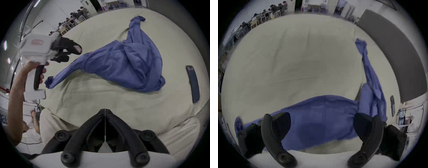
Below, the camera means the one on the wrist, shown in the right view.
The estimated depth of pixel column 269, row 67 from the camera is 149 mm.
